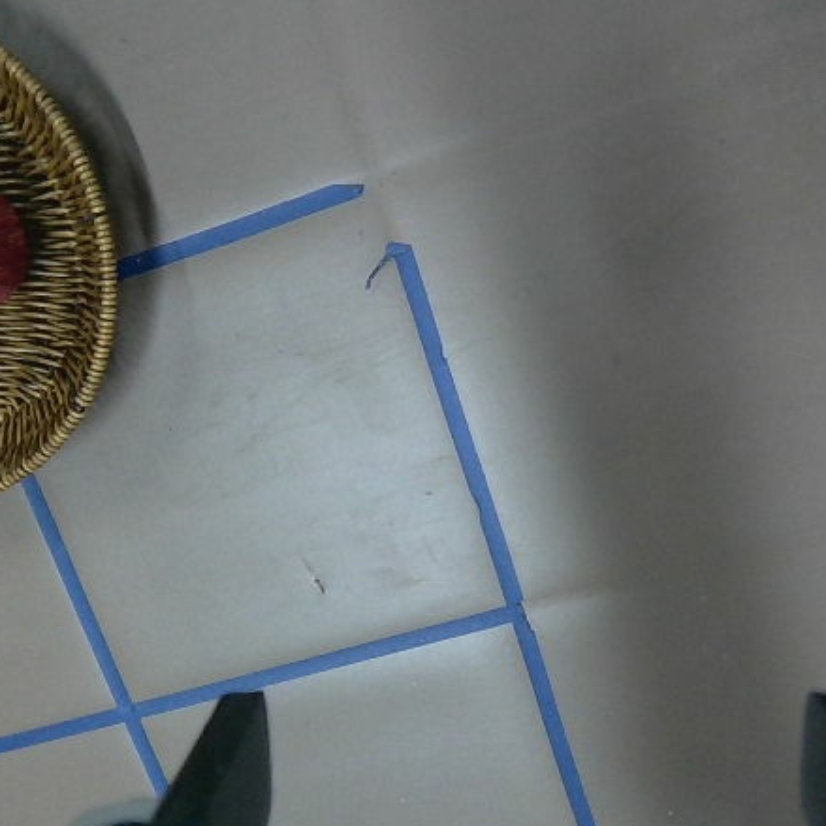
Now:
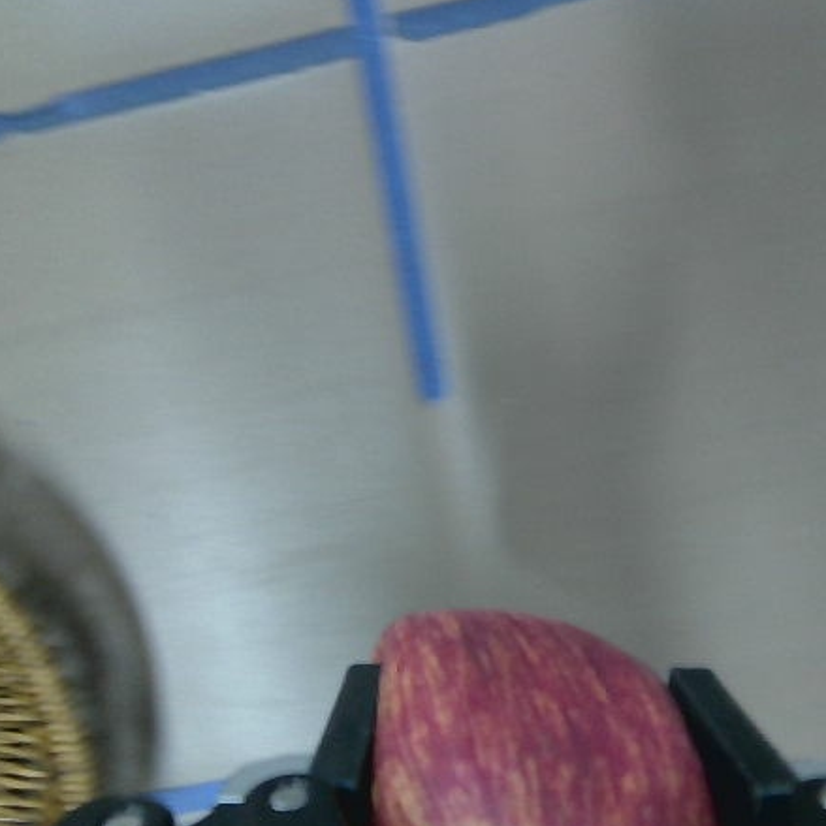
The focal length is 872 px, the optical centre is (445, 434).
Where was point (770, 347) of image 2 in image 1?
out of view
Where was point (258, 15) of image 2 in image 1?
out of view
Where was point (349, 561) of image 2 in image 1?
[250, 55]
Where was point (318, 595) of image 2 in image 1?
[234, 83]
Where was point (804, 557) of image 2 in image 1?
[563, 7]
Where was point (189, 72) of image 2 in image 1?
out of view
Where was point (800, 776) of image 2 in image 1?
on the gripper
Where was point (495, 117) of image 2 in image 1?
out of view
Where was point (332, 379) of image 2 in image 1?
out of view
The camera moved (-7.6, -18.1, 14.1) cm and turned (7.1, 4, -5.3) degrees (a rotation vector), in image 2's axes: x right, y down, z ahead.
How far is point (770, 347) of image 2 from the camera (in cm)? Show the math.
In image 1: out of view, so can't triangulate
Estimated depth ≈ 27.9 cm
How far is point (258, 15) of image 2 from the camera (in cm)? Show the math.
In image 1: out of view, so can't triangulate
Estimated depth ≈ 27.4 cm
